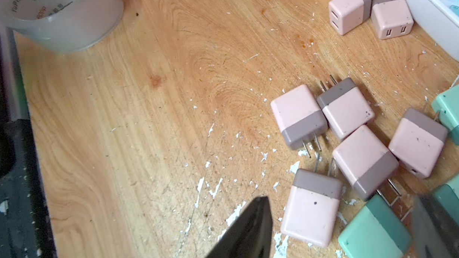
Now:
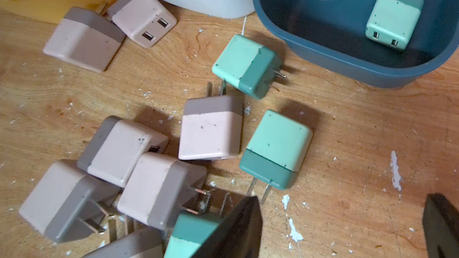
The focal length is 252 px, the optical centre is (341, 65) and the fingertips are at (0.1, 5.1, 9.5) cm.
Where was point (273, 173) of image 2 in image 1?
out of view
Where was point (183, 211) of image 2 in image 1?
[378, 192]
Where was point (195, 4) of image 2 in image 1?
[441, 34]
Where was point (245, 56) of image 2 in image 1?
out of view
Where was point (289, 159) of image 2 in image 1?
out of view
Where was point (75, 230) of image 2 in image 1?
[297, 143]
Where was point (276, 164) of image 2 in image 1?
out of view
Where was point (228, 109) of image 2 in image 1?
[443, 140]
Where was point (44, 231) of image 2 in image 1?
[283, 129]
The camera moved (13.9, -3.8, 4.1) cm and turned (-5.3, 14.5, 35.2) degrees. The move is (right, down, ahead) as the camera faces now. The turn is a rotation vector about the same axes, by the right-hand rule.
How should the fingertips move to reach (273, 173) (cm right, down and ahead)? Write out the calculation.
In image 1: out of view, so can't triangulate
Estimated depth ≈ 18.4 cm
Right of the camera ≈ -4.9 cm
Down from the camera ≈ 7.4 cm
Offset = (right, down, depth) - fingertips = (-4.9, 7.4, 18.4) - (0.1, 5.1, 9.5) = (-5.0, 2.3, 8.9) cm
Would closing now pinch that exact spot? no
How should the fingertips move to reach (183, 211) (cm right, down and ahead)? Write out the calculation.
In image 1: (378, 192)
Lens distortion: small
Corrected for the turn = (378, 192) rotated by (5.3, -14.5, -35.2) degrees = (373, 139)
Parallax in x = 373 - 183 = 190 px
Pixels from centre = 373 - 341 = 32 px
Depth = (focal length * move right - pixels from centre * move ahead) / parallax = (252 * 13.9 - 32 * 4.1) / 190 = (3502.8 - 131.2) / 190 = 3371.6 / 190 = 17.7 cm
Right of the camera ≈ -11.1 cm
Down from the camera ≈ 9.6 cm
Offset = (right, down, depth) - fingertips = (-11.1, 9.6, 17.7) - (0.1, 5.1, 9.5) = (-11.2, 4.5, 8.2) cm
Would closing now pinch that exact spot? no
